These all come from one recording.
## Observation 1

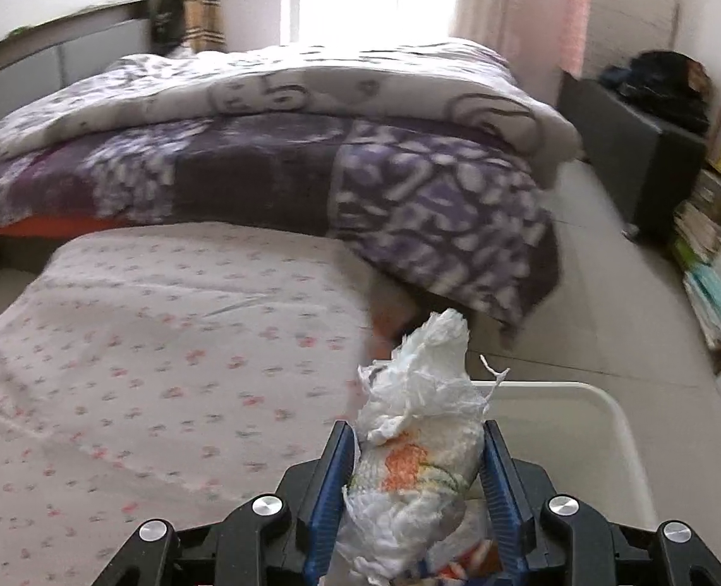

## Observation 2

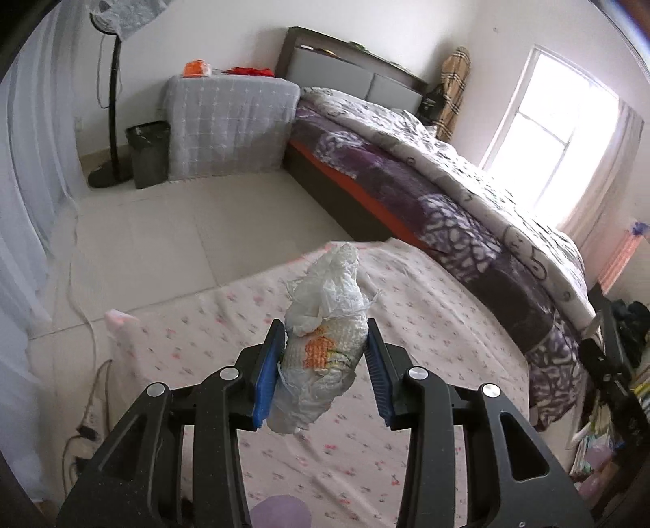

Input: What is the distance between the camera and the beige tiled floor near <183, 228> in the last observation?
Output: 837 mm or so.
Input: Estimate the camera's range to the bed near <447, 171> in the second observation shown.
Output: Its depth is about 834 mm.
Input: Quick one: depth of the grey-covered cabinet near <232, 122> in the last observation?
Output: Estimated at 990 mm.
